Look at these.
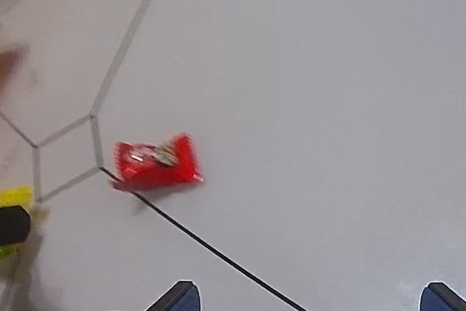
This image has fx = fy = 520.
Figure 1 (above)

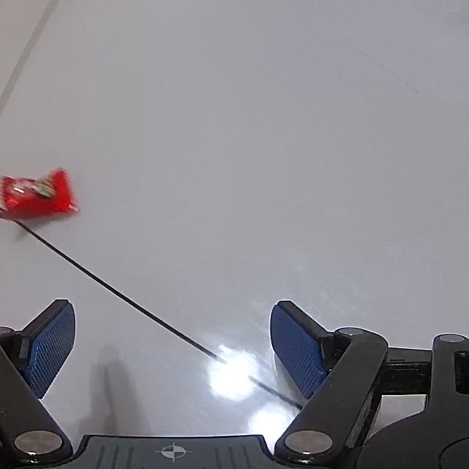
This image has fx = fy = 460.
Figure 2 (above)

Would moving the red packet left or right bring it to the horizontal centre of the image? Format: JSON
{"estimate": "right"}
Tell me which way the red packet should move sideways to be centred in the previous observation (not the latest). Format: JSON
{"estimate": "right"}
